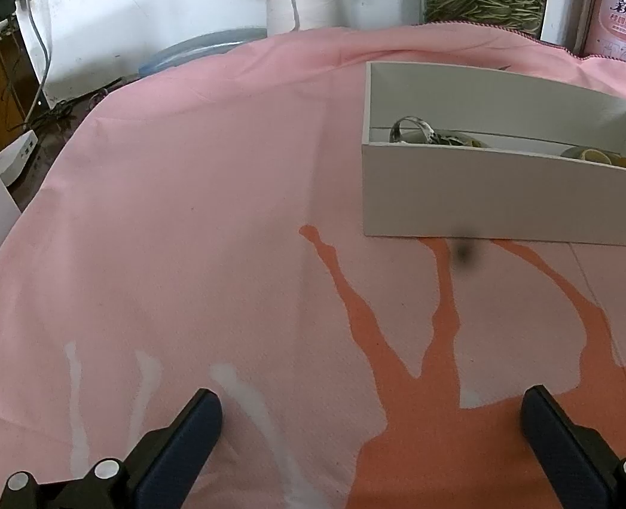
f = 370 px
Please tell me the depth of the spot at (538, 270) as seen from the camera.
About 13.5 centimetres
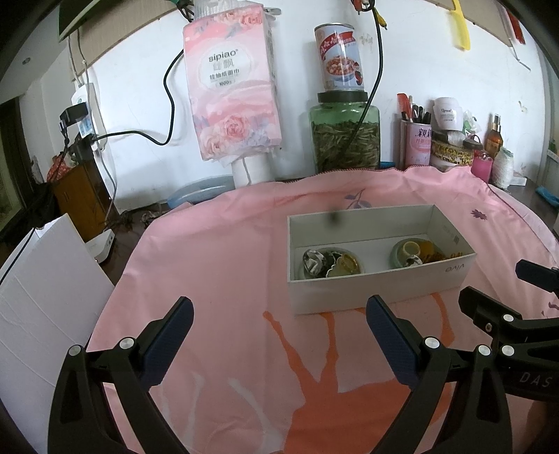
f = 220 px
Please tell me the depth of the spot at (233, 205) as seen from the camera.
About 32.9 centimetres
